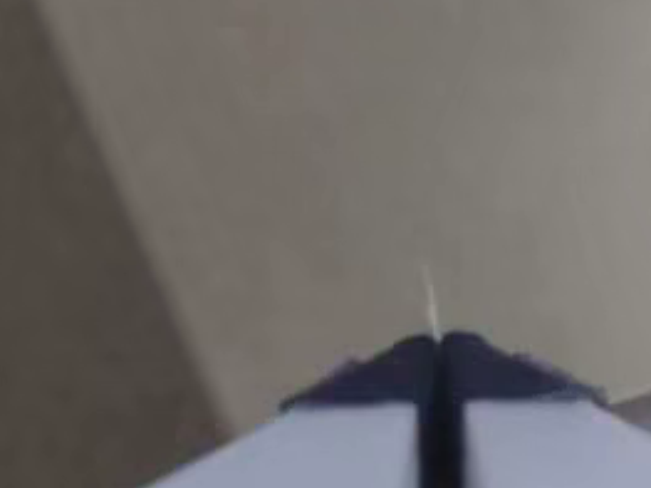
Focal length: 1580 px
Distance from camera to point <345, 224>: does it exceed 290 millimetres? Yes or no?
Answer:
No.
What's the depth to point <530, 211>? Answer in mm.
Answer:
Approx. 282 millimetres.
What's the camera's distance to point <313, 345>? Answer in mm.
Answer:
Approx. 199 millimetres.
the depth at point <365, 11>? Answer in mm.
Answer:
Approx. 262 millimetres.
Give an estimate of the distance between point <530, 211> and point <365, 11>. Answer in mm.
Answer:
Approx. 49 millimetres.
